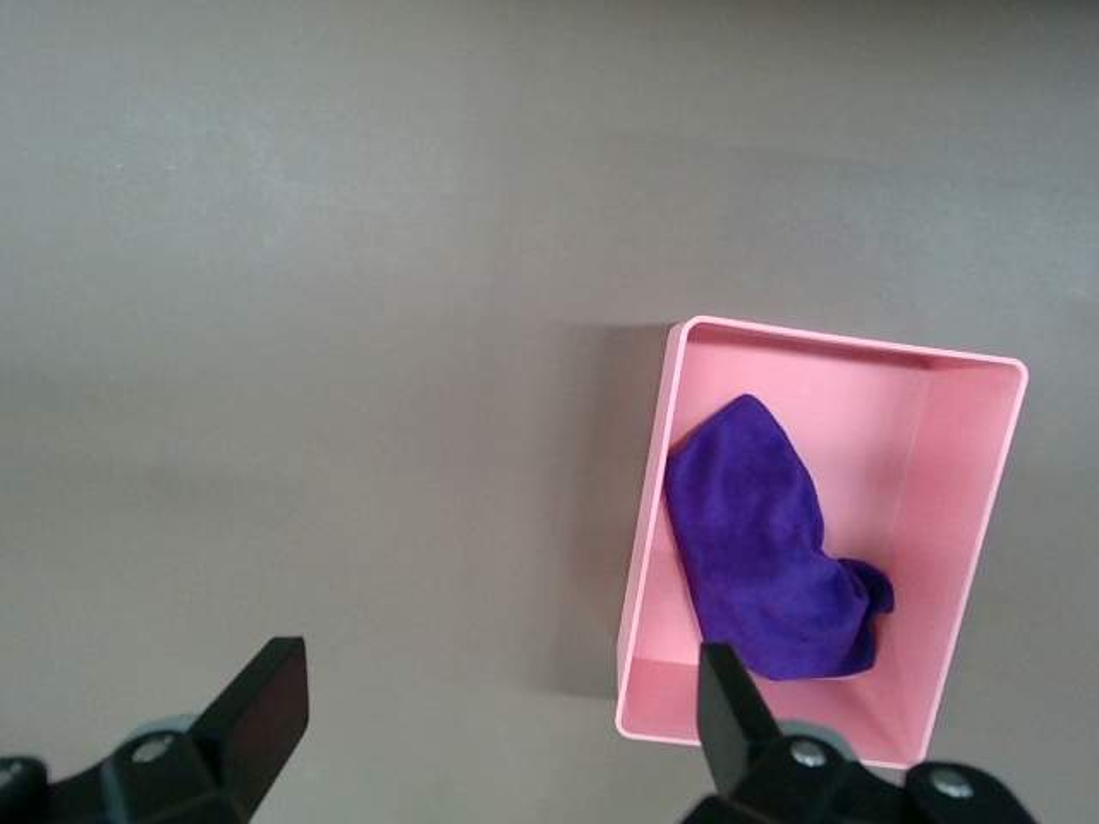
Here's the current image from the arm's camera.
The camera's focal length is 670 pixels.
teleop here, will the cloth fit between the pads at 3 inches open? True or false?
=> False.
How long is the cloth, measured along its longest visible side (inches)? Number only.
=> 10
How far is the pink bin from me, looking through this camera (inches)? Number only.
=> 22
